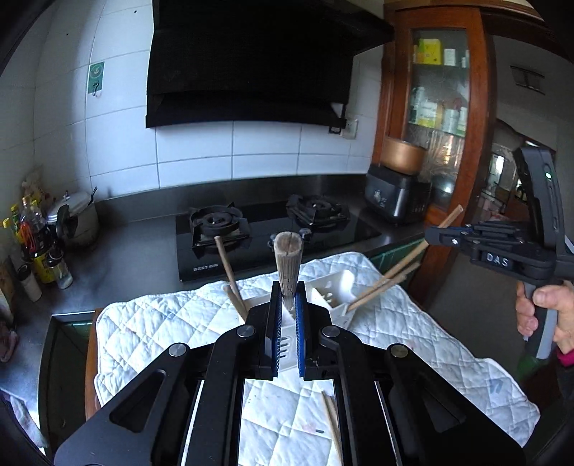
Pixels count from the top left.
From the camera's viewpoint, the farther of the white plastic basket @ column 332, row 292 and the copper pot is the copper pot.
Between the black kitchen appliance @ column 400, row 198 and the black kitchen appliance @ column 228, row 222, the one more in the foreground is the black kitchen appliance @ column 228, row 222.
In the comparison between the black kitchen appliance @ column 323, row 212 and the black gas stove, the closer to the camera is the black gas stove.
